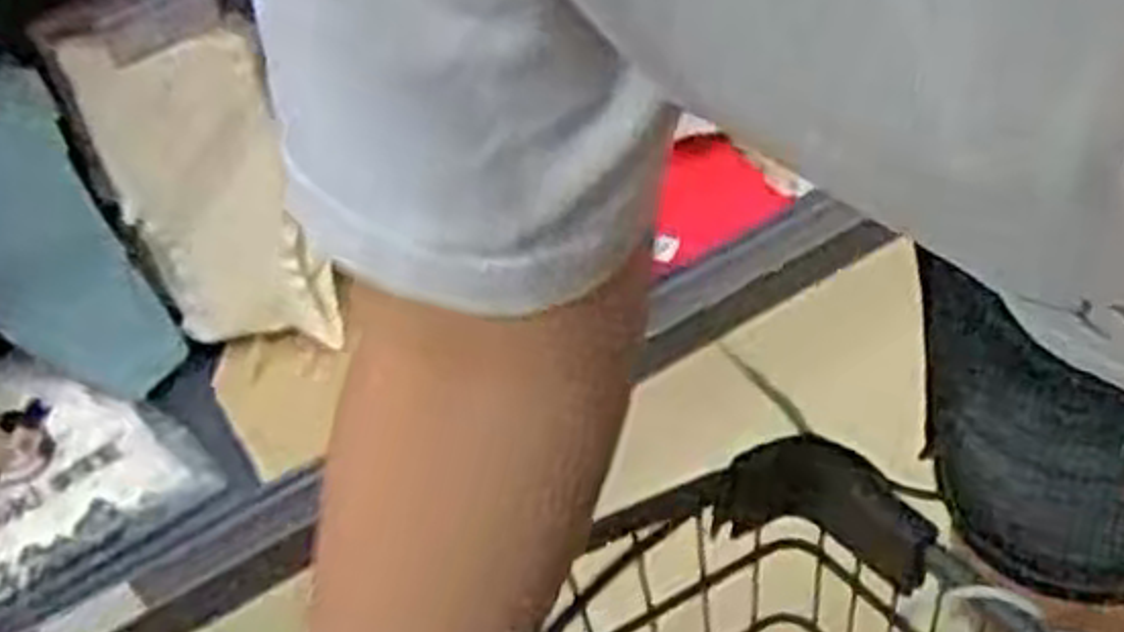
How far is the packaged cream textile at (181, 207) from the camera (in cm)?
122.1
